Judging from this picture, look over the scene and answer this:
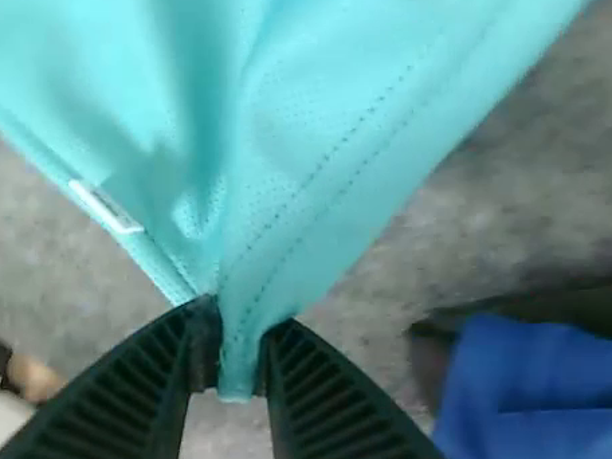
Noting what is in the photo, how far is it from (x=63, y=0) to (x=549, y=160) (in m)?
0.132

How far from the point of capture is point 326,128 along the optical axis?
0.137 meters

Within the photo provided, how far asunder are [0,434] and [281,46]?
7.48 inches

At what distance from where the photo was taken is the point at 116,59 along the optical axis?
0.485 feet

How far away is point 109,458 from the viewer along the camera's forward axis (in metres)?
0.086

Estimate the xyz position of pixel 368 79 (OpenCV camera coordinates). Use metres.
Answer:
(0.014, -0.033, 0.135)

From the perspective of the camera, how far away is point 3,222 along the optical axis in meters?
0.200

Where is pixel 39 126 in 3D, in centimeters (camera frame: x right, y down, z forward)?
(-7.0, -2.7, 15.5)

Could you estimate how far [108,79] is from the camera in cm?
15.1

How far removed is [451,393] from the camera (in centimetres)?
16.1

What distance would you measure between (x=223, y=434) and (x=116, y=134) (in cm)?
14.8

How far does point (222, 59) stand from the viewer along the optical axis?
143mm

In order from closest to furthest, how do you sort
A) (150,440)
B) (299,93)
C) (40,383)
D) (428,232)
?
(150,440), (299,93), (428,232), (40,383)

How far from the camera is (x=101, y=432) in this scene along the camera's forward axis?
9.0cm

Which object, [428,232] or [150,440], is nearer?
[150,440]

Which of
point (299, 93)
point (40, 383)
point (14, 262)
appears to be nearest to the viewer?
point (299, 93)

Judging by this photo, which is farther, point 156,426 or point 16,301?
point 16,301

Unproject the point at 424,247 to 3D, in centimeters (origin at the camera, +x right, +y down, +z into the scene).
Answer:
(3.6, 0.6, 18.7)

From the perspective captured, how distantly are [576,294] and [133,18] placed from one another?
0.142m

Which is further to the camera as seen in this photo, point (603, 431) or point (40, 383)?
point (40, 383)

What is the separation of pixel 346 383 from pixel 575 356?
0.071m

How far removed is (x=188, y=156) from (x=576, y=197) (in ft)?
0.350

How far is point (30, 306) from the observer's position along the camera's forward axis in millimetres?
222
